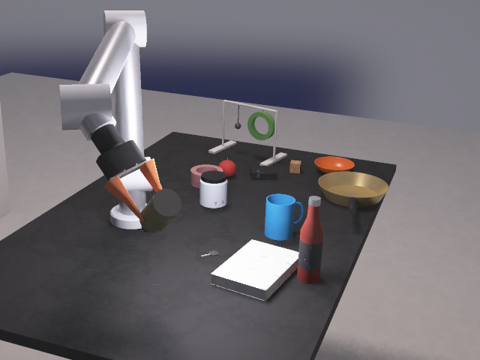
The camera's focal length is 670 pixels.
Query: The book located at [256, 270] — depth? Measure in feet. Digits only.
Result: 5.7
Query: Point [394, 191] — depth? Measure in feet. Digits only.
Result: 15.8
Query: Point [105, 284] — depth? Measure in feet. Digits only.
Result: 5.6
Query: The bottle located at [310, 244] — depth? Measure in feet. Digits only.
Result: 5.6
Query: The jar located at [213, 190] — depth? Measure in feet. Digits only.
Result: 7.0
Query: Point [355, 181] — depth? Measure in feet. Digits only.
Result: 7.9
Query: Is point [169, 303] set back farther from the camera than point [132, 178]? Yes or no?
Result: No.
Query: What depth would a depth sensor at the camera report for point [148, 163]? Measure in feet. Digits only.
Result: 5.1
